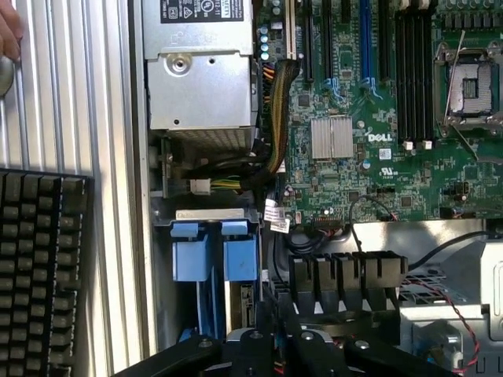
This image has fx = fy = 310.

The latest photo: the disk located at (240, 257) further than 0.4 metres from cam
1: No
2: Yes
1
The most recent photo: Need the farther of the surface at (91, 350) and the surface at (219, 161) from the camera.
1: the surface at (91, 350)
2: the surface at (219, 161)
1
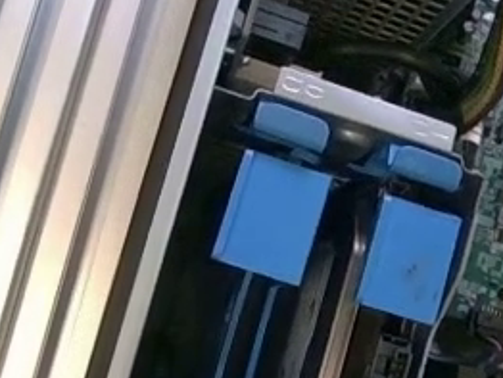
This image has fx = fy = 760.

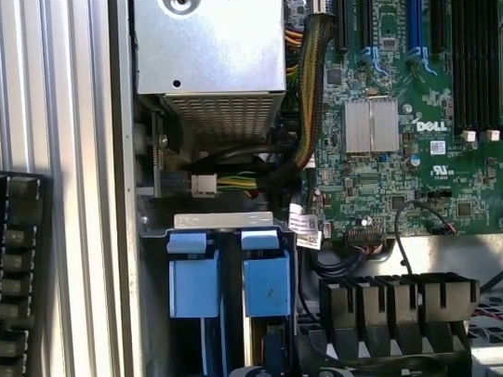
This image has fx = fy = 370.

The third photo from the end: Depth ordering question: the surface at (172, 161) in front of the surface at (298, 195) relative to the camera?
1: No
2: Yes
2
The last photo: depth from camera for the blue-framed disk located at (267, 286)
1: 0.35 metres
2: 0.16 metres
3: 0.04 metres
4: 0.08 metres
2
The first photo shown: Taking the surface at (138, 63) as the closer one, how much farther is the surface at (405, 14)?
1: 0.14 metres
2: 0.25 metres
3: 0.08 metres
1
